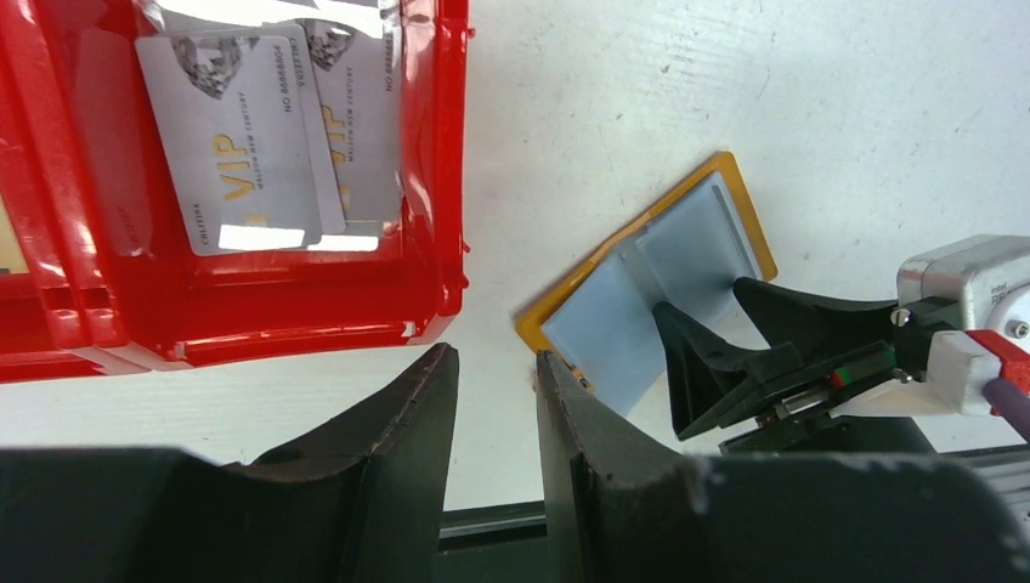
- What is the maximum extent of the pale credit card seen at (224, 91), in inches?
- It measures roughly 3.3 inches.
- Determine whether the pale credit card seen at (224, 91) is narrower than 5 inches. Answer yes or no.
- Yes
- i need the depth for the pale credit card seen at (224, 91)
Report lengths in inches.
- About 8.0 inches.
- Tell me the distance from the viewpoint to the red tray seen at (180, 310). Report lengths in inches.
- It's roughly 8.5 inches from the lens.
